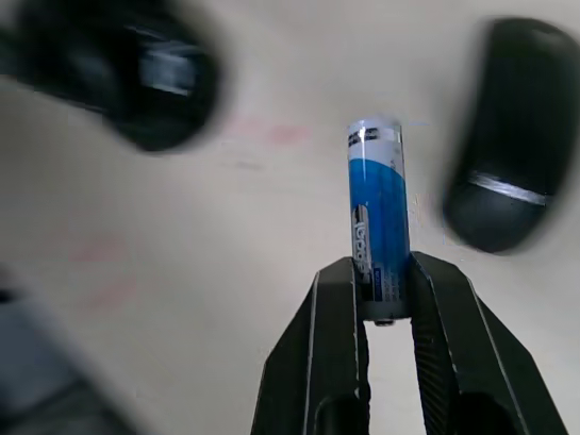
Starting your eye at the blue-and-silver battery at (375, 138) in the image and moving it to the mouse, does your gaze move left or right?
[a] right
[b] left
[a] right
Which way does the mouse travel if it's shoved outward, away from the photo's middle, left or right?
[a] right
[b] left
[a] right
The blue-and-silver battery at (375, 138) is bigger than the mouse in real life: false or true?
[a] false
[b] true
[a] false
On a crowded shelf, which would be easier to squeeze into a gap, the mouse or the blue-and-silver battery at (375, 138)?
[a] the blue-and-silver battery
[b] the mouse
[a] the blue-and-silver battery
